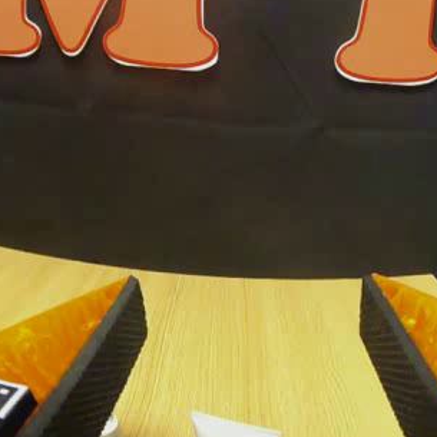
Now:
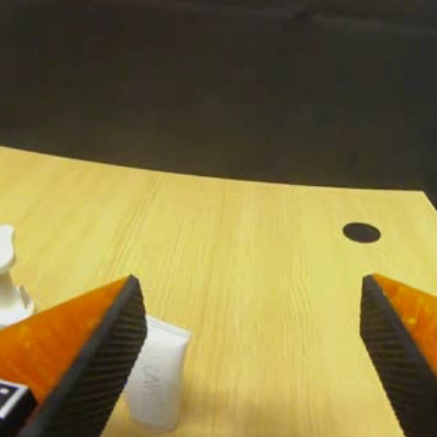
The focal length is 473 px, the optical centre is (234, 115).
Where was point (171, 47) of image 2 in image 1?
[192, 162]
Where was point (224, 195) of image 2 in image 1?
[248, 297]
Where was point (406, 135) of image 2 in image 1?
[416, 229]
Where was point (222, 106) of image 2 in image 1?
[243, 215]
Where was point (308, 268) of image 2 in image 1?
[338, 356]
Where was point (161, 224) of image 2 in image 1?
[194, 330]
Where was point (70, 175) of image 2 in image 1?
[95, 283]
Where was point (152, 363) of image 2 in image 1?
out of view
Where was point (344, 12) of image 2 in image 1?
[357, 122]
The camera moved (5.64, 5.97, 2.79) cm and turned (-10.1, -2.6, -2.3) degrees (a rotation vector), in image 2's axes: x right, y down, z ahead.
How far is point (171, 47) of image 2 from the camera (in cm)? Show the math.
Same point in image 1: (192, 162)
Lens distortion: too large to triangulate
Estimated depth ≈ 63.3 cm
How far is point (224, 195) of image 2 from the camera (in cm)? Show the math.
Same point in image 1: (248, 297)
Lens distortion: too large to triangulate
Estimated depth ≈ 68.3 cm
